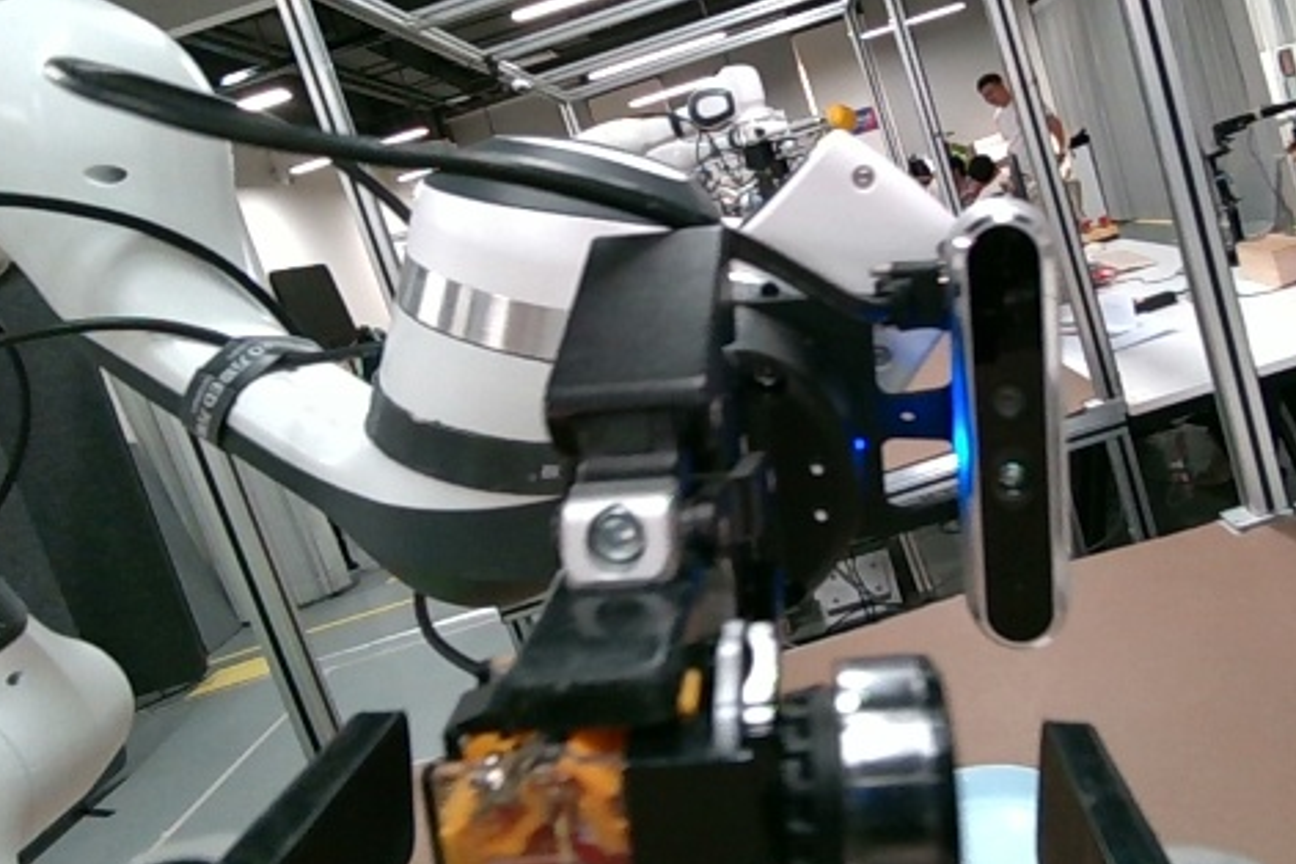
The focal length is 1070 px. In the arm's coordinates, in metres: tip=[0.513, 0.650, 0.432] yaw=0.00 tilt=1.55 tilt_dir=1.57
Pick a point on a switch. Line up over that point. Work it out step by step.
Switch: at (700, 818)
Where the gripper would land: below the picture
Gap right in the picture ≈ -0.012 m
Gap up in the picture ≈ 0.011 m
Picture right, in the arm's axes = (cos(yaw), sin(yaw)) = (cos(0.00), sin(0.00)) = (1.000, 0.000)
Picture up, in the arm's axes = (-sin(yaw), cos(yaw)) = (0.000, 1.000)
Move = gap right × picture right + gap up × picture up = -0.012 × (1.000, 0.000) + 0.011 × (0.000, 1.000) = (-0.012, 0.011) m
Target = tip + move = (0.513, 0.650) + (-0.012, 0.011) = (0.501, 0.661) m
Distance to move = √((-0.012)² + 0.011²) = 0.016 m
Lined up to begin with (within 0.02 m)? 0.016 < 0.02, so yes
